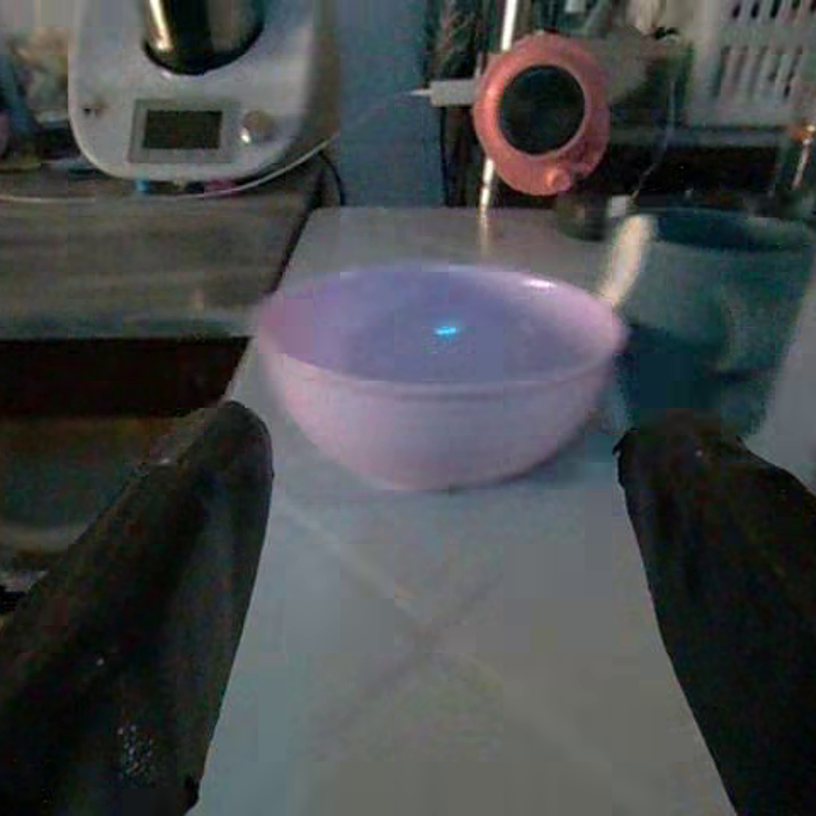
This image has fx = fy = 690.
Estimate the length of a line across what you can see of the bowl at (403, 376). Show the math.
Real span ≈ 11.5 cm
Edge pixels: (271, 376), (609, 376)
Apparent span = 609 - 271 = 338 px
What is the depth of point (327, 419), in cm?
23.0
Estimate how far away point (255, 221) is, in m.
0.659
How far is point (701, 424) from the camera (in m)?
0.090
